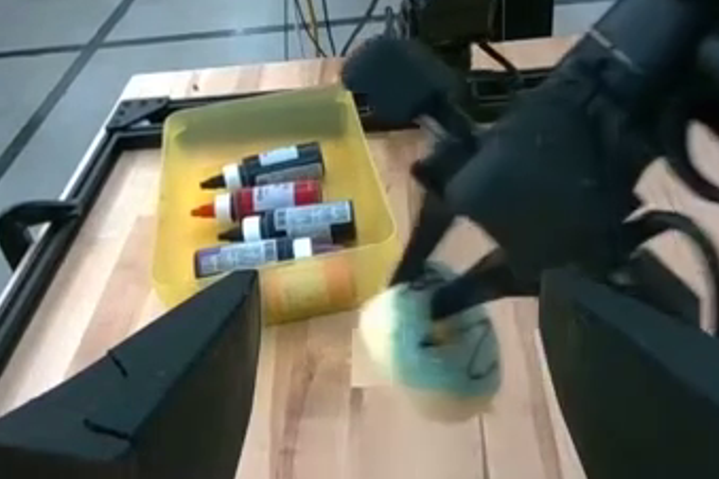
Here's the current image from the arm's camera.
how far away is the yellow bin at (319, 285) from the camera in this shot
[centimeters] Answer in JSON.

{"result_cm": 51.2}

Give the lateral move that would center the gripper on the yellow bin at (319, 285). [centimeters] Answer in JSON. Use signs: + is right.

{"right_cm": -2.8}

